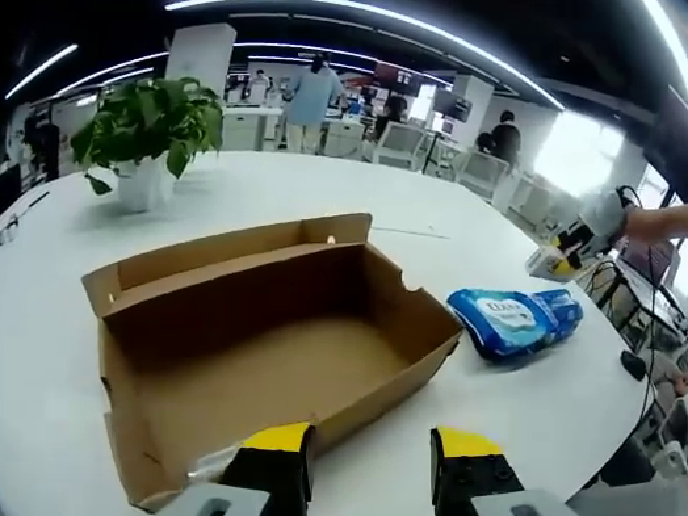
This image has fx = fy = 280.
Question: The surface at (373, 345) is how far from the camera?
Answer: approx. 30.3 cm

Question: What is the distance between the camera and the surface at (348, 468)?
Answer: approx. 18.3 cm

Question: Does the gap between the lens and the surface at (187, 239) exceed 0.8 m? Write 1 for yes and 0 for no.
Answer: 0

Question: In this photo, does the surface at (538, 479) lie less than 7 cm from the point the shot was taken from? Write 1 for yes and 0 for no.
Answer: 0

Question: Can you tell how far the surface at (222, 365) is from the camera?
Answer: approx. 24.5 cm

